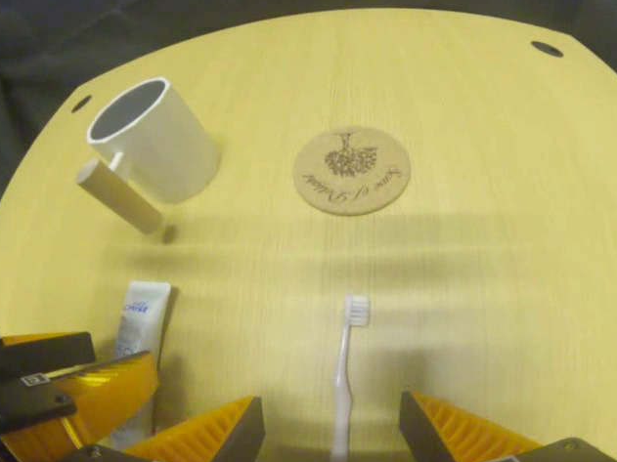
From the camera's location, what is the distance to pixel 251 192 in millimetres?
266

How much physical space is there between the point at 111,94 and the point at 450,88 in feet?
1.875

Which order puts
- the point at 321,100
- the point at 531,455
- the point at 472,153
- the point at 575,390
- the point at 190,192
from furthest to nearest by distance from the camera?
the point at 321,100 > the point at 190,192 > the point at 472,153 > the point at 575,390 > the point at 531,455

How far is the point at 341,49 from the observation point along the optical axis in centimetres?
35.2

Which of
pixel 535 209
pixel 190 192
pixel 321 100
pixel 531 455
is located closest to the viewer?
pixel 531 455

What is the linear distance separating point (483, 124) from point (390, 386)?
272 mm

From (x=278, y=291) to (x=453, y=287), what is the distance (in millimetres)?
124

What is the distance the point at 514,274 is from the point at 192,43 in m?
0.660

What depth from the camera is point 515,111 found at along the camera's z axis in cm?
25.5

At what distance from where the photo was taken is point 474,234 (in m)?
0.209

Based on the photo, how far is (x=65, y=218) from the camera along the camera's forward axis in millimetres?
326

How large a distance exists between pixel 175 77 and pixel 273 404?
50.9 cm

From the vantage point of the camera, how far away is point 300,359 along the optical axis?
19.4 centimetres

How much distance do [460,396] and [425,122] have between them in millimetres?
261

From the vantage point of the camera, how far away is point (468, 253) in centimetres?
20.4

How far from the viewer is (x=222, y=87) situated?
360mm

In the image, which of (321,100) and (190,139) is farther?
(321,100)

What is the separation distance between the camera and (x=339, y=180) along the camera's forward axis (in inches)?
9.89

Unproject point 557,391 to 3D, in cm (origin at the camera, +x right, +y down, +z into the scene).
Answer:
(17.6, 12.4, 14.1)

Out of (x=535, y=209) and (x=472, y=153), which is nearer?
(x=535, y=209)

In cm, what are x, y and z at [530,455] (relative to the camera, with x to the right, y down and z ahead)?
(6.7, 7.6, 5.3)

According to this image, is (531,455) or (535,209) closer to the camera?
(531,455)

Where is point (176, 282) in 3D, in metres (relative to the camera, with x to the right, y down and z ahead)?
(-0.110, 0.046, 0.242)
